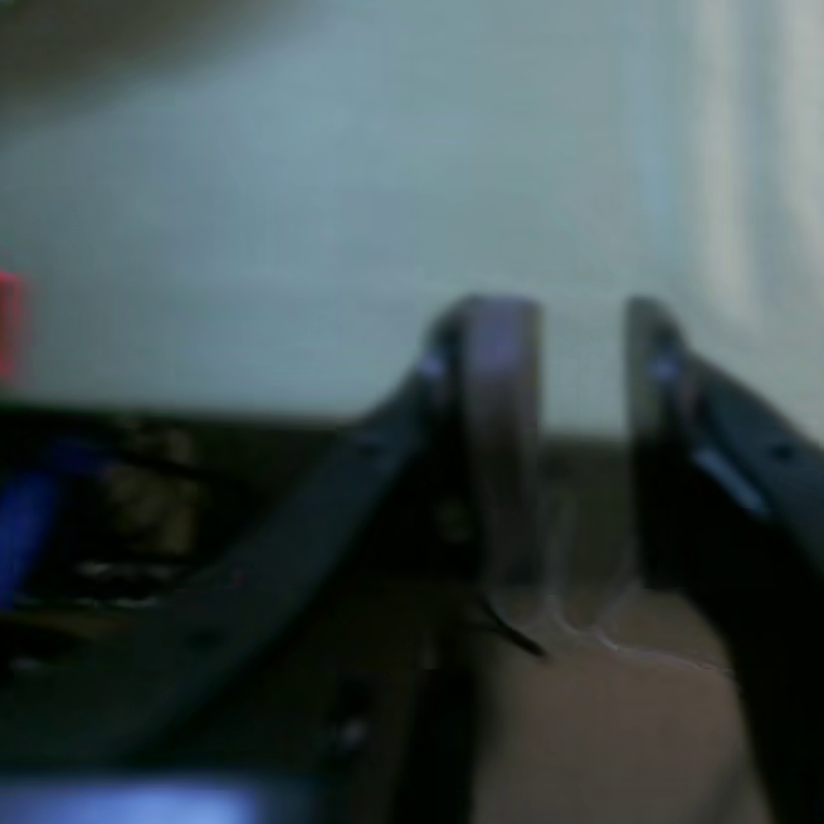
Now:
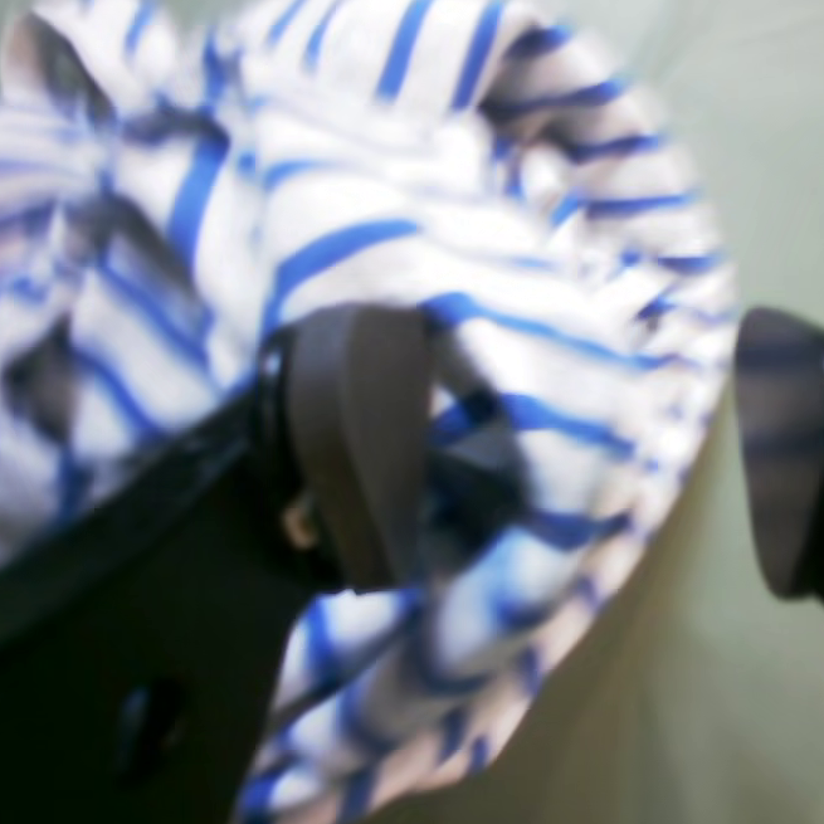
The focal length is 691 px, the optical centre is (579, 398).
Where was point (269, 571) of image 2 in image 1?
on the gripper
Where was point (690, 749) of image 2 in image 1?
out of view
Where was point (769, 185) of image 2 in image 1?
out of view
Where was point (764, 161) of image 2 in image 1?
out of view
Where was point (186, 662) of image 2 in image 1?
on the gripper
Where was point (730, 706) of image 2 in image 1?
out of view
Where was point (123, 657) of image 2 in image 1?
on the gripper
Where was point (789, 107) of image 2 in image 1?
out of view
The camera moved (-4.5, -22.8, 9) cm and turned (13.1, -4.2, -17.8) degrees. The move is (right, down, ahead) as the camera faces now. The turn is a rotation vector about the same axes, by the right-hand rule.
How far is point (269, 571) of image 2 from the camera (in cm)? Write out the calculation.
Same point in image 1: it moves with the camera, so can't triangulate
Estimated depth ≈ 8.4 cm
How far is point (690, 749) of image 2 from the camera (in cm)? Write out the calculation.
Same point in image 1: out of view, so can't triangulate
Estimated depth ≈ 17.9 cm
